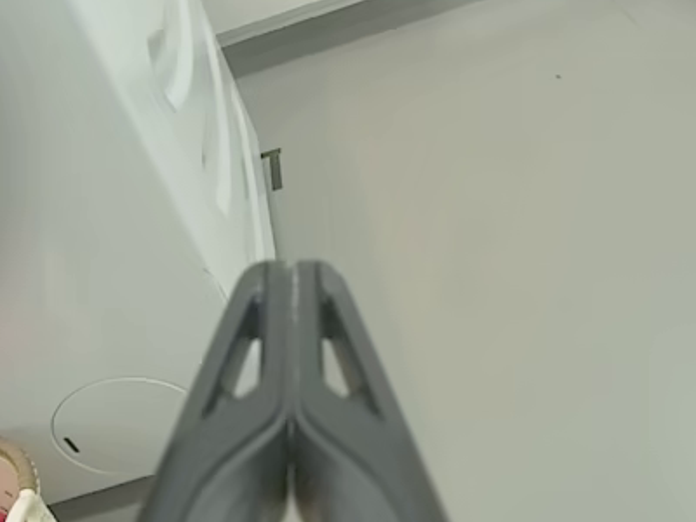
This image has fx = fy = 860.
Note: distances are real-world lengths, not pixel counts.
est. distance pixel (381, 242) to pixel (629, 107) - 28.4 centimetres
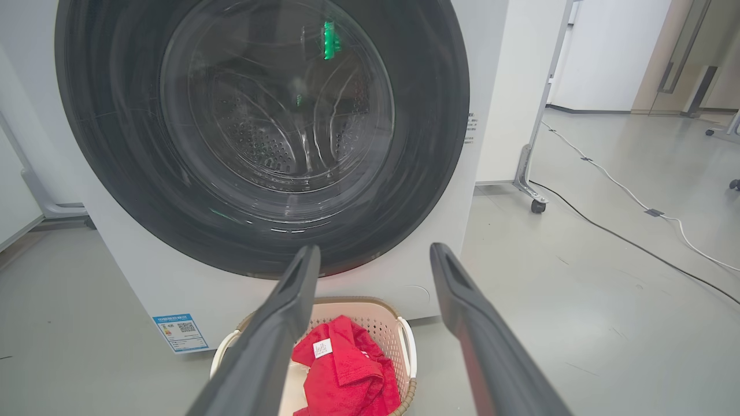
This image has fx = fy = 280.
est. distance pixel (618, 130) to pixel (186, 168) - 320.9 centimetres
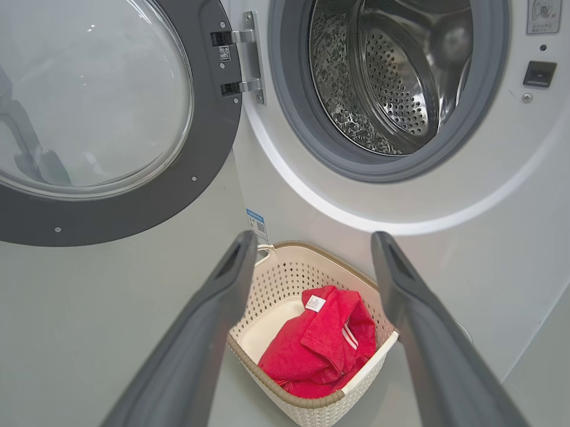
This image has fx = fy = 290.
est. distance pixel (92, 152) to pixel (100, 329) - 40.9 centimetres
